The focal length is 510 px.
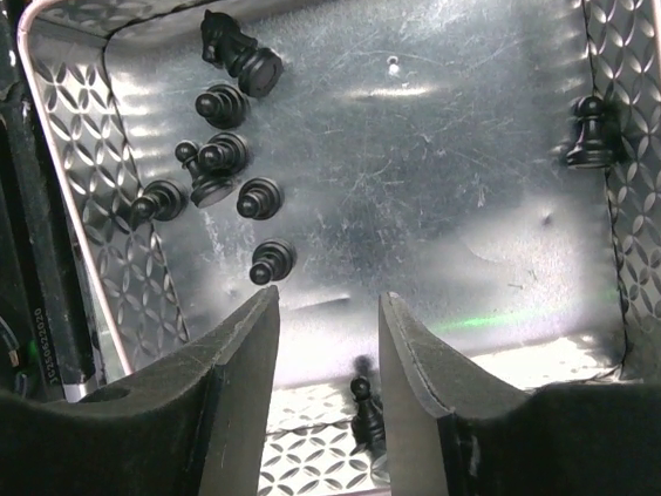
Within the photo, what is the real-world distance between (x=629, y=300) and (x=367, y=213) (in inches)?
4.00

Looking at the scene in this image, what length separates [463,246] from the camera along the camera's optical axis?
191 mm

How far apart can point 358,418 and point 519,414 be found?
0.578ft

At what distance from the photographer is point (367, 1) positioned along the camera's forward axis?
0.572 ft

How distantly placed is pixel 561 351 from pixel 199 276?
146mm

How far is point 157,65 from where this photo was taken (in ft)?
0.612

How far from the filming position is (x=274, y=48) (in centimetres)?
18.2

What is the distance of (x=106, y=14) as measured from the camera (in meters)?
0.164

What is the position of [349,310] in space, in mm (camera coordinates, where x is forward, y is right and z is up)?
(203, 8, -25)

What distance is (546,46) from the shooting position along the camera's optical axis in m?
0.172

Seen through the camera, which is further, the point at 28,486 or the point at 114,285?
the point at 114,285

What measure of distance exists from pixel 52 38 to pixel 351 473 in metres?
0.174

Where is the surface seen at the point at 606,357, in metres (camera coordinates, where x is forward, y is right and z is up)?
(0.196, 0.108, -0.043)

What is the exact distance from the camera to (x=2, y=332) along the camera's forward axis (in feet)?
0.655

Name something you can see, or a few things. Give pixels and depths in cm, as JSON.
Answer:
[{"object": "pawn", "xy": [367, 413], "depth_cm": 20.0}]

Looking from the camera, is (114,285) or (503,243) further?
(503,243)

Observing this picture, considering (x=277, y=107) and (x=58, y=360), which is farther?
(x=58, y=360)

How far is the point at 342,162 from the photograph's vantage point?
0.189 meters
